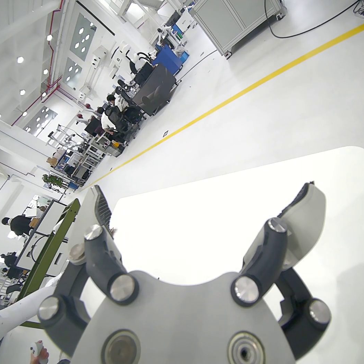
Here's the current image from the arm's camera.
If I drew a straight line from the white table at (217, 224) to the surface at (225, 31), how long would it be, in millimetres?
roughly 2748mm

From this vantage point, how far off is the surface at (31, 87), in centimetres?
roughly 570cm

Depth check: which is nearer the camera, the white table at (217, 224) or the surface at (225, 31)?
the white table at (217, 224)

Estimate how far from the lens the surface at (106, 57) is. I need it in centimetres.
roughly 565cm

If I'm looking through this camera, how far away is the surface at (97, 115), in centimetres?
roughly 374cm

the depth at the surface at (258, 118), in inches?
roughly 52in

